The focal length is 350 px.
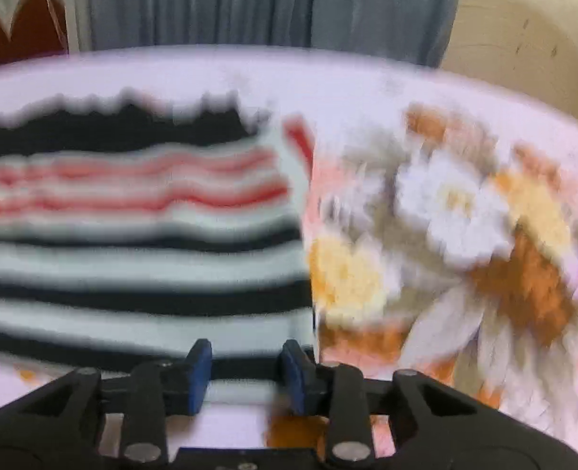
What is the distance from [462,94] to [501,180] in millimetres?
270

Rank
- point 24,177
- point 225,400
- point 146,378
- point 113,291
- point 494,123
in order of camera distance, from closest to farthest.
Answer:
point 146,378
point 225,400
point 113,291
point 24,177
point 494,123

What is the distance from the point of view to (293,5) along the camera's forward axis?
4.083 ft

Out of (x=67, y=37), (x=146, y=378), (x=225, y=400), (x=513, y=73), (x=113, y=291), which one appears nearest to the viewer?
(x=146, y=378)

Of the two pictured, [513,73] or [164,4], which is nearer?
[164,4]

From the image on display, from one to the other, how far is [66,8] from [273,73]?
4.544 feet

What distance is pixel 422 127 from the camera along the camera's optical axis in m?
0.38

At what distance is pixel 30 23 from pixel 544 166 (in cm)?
186.5

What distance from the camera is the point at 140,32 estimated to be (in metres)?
1.24

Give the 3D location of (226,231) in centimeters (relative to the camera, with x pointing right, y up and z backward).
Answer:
(-3.6, 0.2, -20.3)

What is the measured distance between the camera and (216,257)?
0.19 metres

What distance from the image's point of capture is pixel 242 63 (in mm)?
457

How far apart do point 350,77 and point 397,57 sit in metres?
1.16

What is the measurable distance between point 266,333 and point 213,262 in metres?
0.05

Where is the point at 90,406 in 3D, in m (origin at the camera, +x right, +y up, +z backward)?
(-0.045, -0.039, -0.064)

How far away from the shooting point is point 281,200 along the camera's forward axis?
229 mm

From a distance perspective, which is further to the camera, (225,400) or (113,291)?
(113,291)

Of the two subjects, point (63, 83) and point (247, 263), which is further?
point (63, 83)

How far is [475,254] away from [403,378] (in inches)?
7.17

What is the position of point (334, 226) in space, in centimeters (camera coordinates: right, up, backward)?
(3.0, 0.6, -23.2)

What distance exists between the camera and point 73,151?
254mm

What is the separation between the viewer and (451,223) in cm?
25.3

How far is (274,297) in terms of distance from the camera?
0.17 meters
